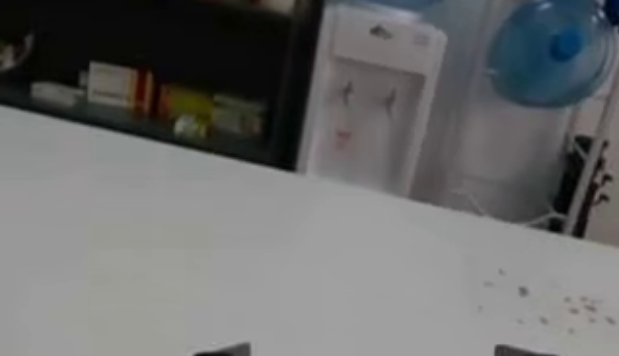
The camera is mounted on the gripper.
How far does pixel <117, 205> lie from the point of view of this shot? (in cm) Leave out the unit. 52.5
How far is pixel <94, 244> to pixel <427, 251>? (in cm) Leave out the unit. 27.0
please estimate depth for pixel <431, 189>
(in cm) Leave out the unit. 200.8
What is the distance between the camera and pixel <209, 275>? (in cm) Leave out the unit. 44.7
